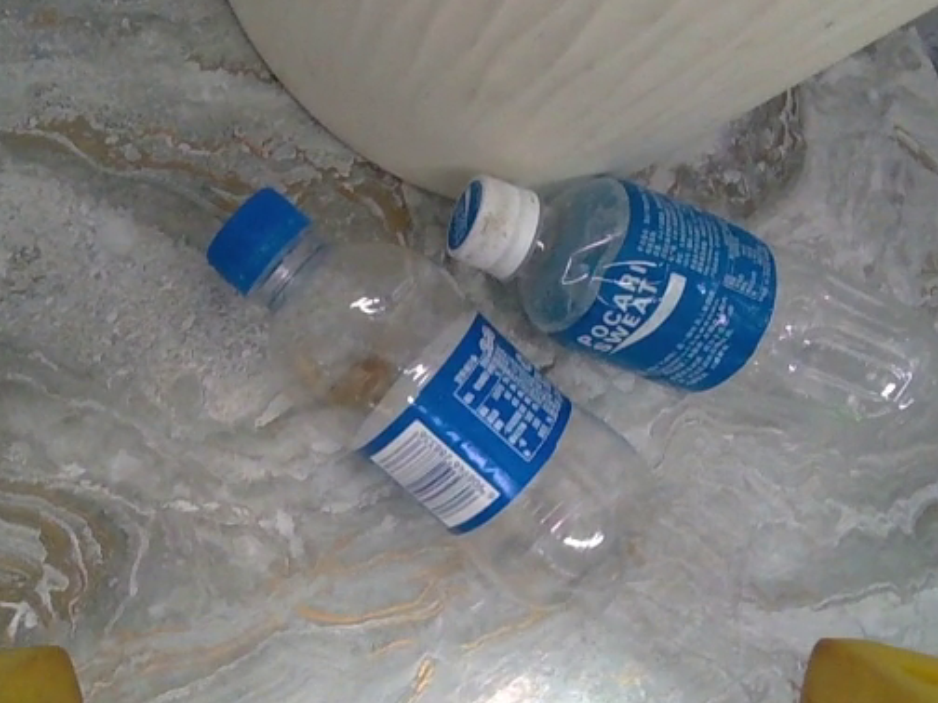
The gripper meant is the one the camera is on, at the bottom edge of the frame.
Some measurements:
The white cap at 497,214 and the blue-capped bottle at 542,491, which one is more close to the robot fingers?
blue-capped bottle
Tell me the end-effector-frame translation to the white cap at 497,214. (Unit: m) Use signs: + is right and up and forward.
0.020, 0.027, 0.172
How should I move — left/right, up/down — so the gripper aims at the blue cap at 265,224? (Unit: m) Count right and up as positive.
-0.049, 0.030
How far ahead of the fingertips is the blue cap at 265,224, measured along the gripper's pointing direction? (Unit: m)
0.141
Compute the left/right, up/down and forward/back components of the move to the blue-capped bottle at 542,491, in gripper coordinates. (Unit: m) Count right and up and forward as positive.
0.032, -0.046, 0.120
